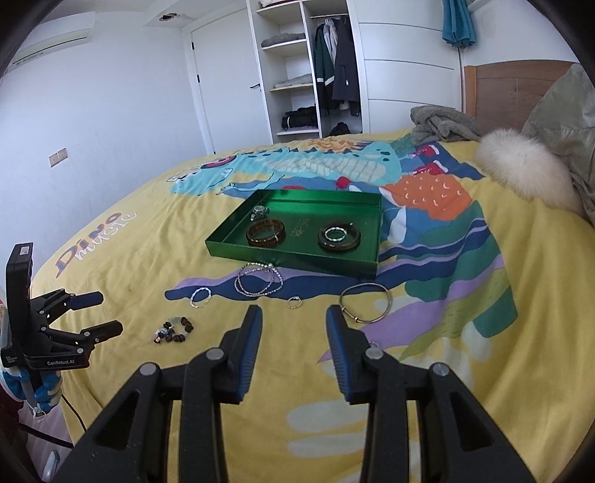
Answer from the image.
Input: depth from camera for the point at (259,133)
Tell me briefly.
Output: 2185 millimetres or so.
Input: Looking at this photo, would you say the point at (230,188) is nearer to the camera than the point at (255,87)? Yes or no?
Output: Yes.
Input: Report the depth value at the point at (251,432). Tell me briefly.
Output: 171 millimetres, roughly.
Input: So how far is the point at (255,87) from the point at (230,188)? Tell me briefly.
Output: Looks like 1897 millimetres.
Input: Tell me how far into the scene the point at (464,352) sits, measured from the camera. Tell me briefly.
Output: 173 millimetres.
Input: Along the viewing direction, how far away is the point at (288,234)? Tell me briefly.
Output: I'd estimate 432 millimetres.
